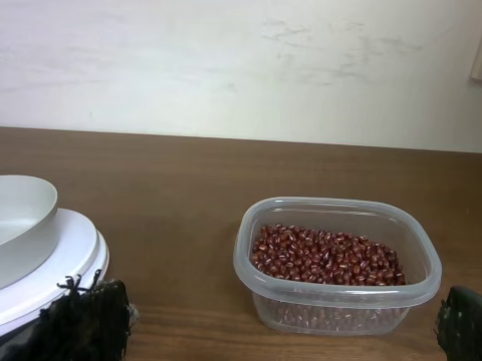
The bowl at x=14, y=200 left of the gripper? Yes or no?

yes

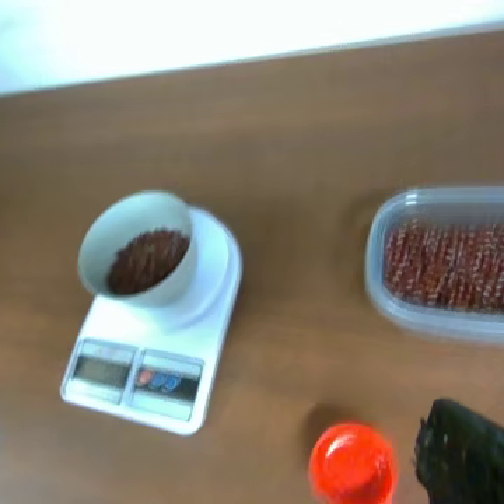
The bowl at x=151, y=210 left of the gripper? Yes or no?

yes

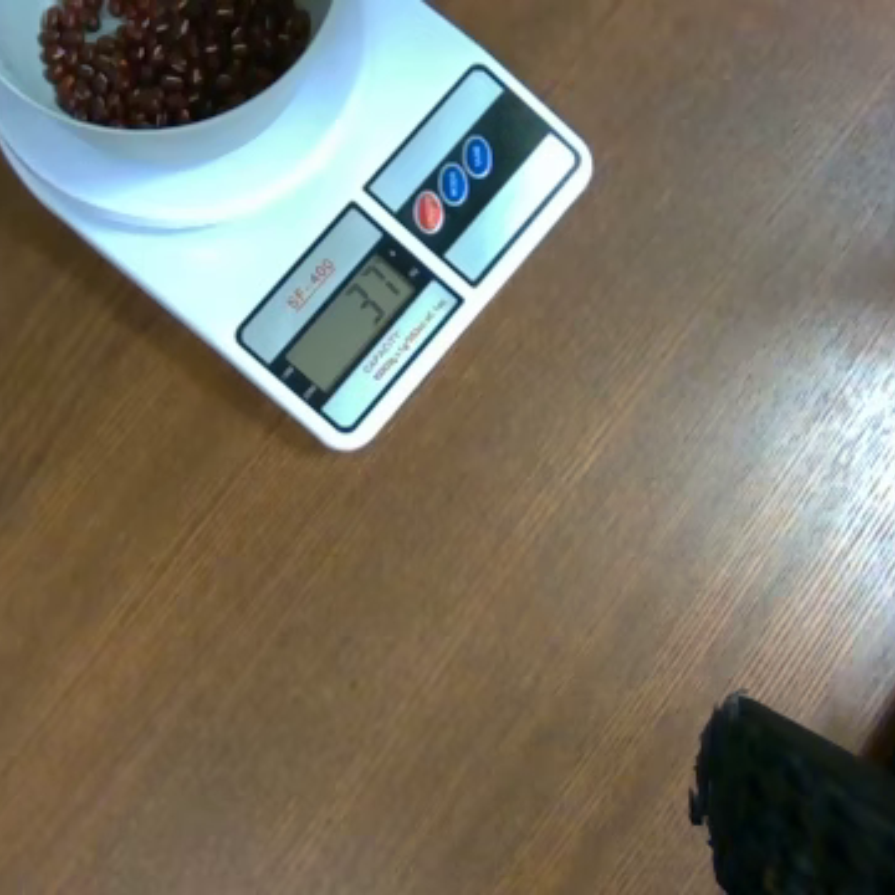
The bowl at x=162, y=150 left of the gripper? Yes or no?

yes

